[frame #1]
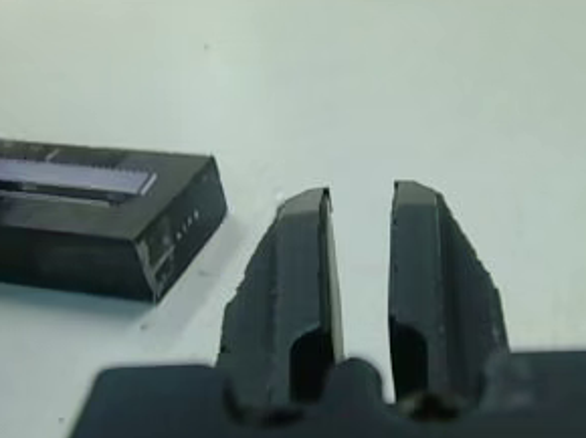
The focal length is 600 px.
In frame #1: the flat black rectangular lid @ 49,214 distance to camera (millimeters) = 211
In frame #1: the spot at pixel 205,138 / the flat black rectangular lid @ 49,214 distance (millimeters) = 108
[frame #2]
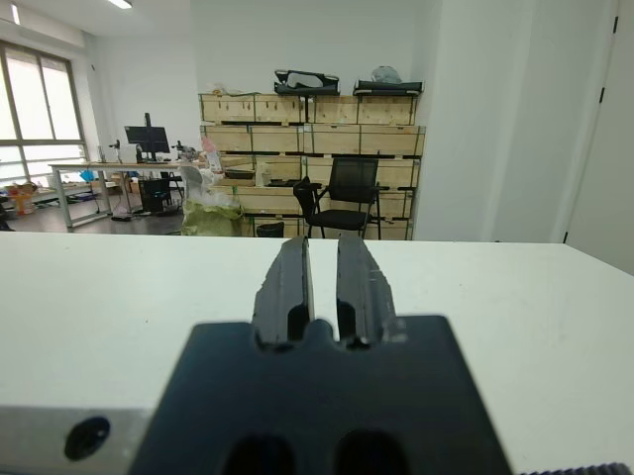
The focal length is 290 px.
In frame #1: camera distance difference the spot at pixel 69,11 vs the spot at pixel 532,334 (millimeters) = 358
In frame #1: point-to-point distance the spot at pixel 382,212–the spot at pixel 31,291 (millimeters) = 128
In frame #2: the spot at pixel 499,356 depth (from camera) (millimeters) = 302
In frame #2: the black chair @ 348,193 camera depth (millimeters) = 2347
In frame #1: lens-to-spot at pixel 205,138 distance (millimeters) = 305
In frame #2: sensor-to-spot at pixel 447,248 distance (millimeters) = 622
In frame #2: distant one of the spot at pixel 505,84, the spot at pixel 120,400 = spot at pixel 505,84
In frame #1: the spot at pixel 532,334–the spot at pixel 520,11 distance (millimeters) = 313
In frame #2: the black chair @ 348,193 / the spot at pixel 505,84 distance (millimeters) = 1382
